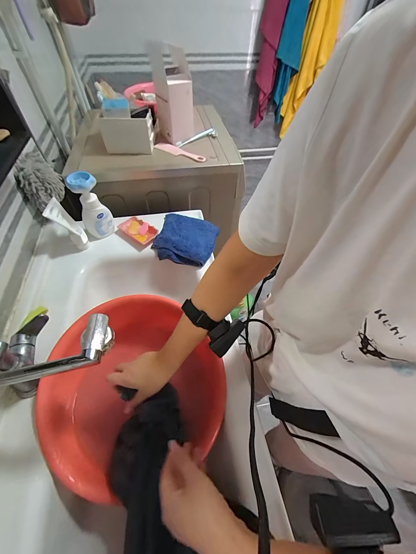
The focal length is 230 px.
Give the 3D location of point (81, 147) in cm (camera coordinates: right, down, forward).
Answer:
(-43.7, -44.8, 78.9)

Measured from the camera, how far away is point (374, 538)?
20.9 cm

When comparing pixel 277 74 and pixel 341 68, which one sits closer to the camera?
pixel 341 68

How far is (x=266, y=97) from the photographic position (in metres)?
1.781

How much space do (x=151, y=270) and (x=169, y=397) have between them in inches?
16.46

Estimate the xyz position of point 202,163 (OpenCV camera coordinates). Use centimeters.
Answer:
(-1.9, -38.7, 78.2)

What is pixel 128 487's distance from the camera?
0.360 meters

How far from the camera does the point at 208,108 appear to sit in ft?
3.474

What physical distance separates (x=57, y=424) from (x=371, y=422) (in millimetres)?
503

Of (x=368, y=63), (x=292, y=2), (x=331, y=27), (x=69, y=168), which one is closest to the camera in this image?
(x=368, y=63)

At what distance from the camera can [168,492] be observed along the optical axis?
27.4cm

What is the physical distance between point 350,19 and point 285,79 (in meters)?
0.505

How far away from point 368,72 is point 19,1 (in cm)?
87.1

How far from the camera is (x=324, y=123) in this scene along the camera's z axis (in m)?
0.184

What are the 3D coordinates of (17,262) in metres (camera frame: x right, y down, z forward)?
(-0.476, -0.037, 0.572)

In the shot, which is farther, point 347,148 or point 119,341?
point 119,341

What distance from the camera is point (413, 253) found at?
0.164 m

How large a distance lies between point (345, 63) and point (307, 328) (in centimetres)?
24.4

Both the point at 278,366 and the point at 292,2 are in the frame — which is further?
the point at 292,2

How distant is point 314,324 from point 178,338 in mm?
220

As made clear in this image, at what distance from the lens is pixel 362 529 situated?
21.4cm

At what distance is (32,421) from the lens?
0.439 metres

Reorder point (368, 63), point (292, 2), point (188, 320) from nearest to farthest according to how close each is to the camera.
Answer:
point (368, 63)
point (188, 320)
point (292, 2)
